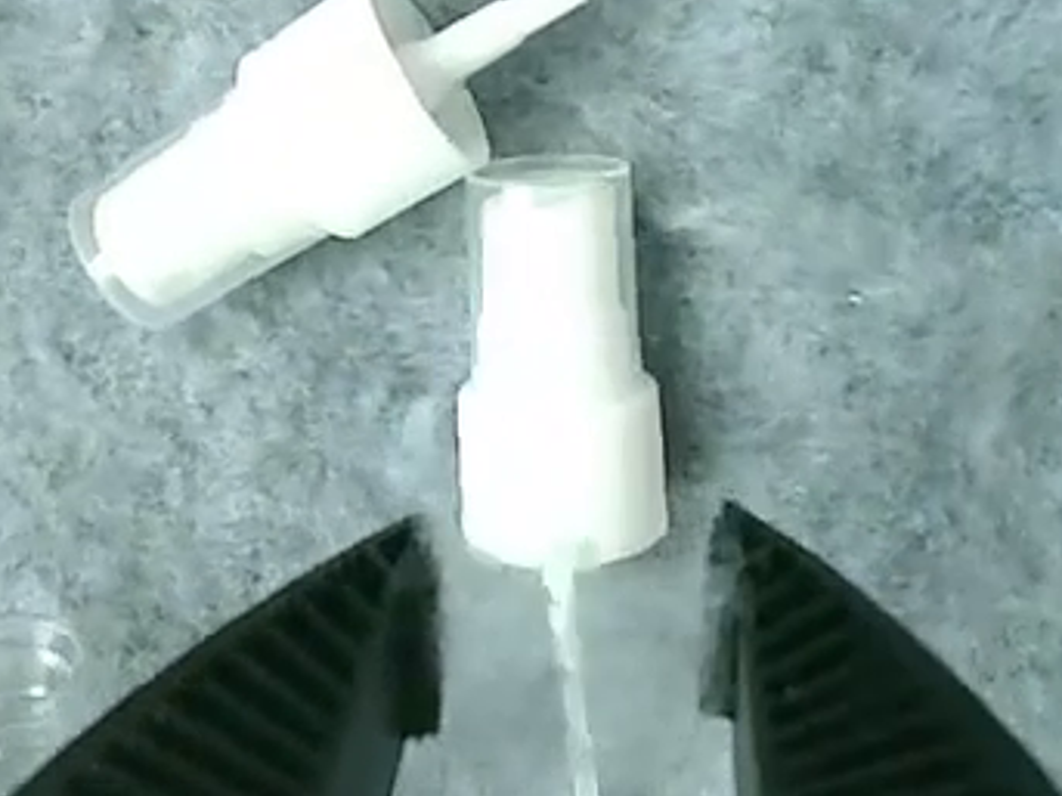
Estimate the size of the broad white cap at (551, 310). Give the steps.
True span ≈ 4.2 cm
Edge pixels: (543, 160), (567, 562)
Apparent span = √((567 − 543)² + (562 − 160)²) = 403 px
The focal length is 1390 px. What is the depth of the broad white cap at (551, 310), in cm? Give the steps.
Depth = focal length × true span / apparent span = 1390 × 4.2 / 403 = 14.5 cm
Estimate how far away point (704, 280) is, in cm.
15.4
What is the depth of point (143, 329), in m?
0.168
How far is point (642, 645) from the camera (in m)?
0.171
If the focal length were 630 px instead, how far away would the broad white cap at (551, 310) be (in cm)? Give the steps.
Depth = focal length × true span / apparent span = 630 × 4.2 / 403 = 6.6 cm
